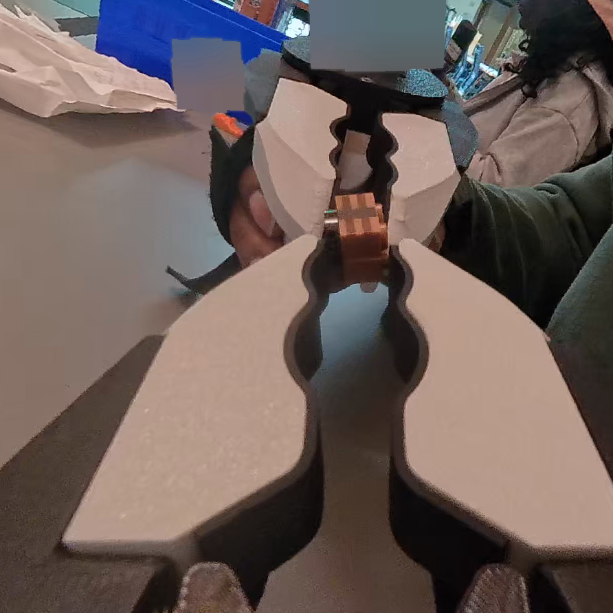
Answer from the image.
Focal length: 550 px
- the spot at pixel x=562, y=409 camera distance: 78 mm
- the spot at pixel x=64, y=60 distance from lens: 462 mm
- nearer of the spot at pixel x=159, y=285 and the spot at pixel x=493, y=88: the spot at pixel x=159, y=285
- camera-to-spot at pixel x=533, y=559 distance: 61 mm
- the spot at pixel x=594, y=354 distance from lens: 269 mm
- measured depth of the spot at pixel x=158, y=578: 64 mm
